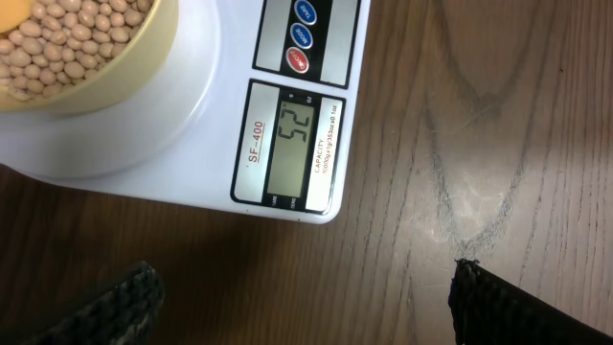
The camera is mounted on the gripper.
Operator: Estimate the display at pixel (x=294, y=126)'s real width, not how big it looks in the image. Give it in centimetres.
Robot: 1.9 centimetres
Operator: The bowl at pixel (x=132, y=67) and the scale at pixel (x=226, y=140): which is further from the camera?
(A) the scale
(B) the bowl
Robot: (A)
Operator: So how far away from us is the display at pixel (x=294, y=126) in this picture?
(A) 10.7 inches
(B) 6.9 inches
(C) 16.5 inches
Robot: (B)
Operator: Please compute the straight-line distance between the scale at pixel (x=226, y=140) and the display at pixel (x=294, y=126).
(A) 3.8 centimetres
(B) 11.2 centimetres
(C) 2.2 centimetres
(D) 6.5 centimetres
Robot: (A)
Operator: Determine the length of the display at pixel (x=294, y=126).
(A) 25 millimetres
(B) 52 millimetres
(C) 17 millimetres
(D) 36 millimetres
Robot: (B)
